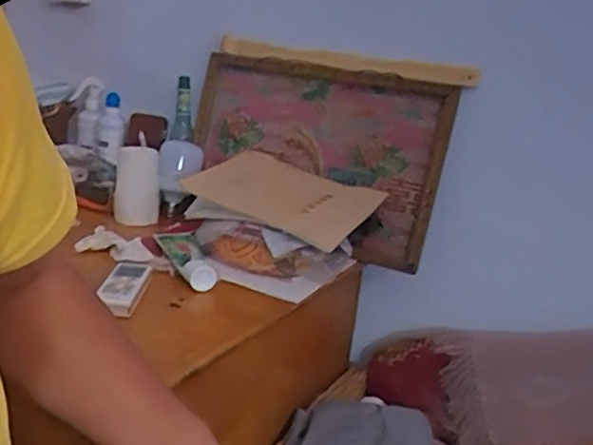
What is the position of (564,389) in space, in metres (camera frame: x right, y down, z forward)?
(0.373, 0.232, 0.872)

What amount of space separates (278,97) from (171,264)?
1.221 feet

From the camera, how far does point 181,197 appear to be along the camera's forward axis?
40.72 inches

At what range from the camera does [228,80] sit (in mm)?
1071

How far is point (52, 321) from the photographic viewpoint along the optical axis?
42.2 centimetres

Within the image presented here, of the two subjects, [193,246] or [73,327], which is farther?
[193,246]

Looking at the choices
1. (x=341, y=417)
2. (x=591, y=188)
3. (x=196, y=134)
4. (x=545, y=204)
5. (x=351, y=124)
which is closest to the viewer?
(x=591, y=188)

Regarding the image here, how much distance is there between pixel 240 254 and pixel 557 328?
47.9 cm

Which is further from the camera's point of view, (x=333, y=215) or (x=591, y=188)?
(x=333, y=215)

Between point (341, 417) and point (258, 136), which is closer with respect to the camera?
point (341, 417)

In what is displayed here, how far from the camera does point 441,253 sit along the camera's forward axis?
3.958ft

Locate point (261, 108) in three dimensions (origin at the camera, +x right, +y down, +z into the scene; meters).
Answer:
(-0.059, -0.192, 1.059)

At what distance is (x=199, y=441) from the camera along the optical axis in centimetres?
43.5

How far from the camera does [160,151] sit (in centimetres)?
102.0

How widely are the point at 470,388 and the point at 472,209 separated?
0.971ft

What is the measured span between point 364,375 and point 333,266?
0.248 metres

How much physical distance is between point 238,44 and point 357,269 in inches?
17.08

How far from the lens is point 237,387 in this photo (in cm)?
81.7

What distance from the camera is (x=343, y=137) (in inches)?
38.53

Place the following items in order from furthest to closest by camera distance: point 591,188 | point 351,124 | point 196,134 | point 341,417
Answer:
1. point 196,134
2. point 351,124
3. point 341,417
4. point 591,188

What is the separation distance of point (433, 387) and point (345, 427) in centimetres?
16.8

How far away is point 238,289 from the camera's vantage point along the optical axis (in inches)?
31.67

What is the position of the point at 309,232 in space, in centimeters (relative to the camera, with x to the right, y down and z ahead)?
(1.8, 1.4, 86.4)
